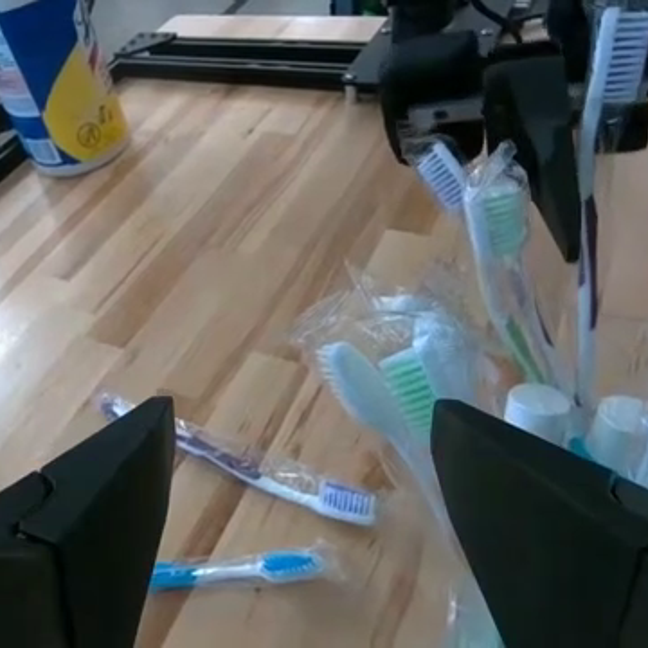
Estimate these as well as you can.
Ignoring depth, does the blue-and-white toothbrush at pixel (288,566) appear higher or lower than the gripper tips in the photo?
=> lower
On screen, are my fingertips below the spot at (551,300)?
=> yes
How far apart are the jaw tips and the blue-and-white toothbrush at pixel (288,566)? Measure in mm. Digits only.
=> 206
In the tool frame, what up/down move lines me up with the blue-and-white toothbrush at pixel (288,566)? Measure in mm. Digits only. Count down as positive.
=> 155
